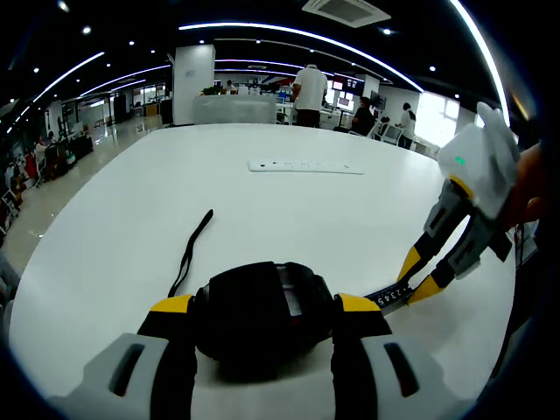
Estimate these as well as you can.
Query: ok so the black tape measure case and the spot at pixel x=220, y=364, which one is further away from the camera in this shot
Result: spot at pixel x=220, y=364
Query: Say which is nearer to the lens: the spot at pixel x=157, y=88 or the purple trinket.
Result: Purple trinket not visible.
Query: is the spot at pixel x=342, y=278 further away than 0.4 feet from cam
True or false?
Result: True.
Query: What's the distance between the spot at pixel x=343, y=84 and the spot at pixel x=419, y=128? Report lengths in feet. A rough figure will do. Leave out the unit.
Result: 11
